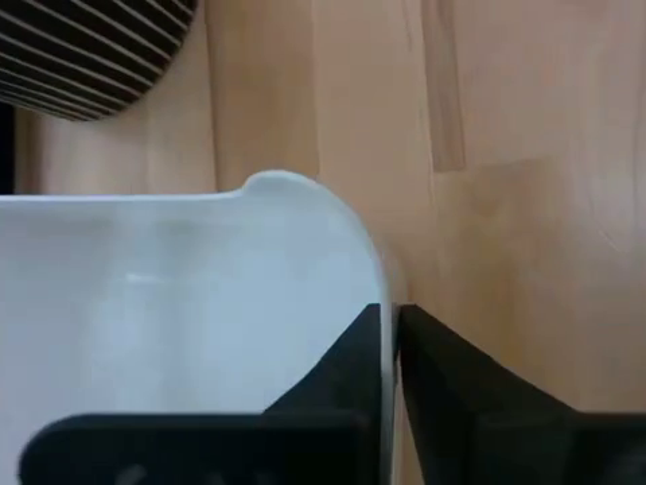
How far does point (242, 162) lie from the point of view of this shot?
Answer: I'd estimate 20.4 cm.
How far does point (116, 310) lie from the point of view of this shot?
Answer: I'd estimate 19.3 cm.
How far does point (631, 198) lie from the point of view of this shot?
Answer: I'd estimate 13.5 cm.
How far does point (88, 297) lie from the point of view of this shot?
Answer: I'd estimate 19.4 cm.
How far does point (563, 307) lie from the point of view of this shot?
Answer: I'd estimate 14.3 cm.
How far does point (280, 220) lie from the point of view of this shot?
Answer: I'd estimate 15.3 cm.
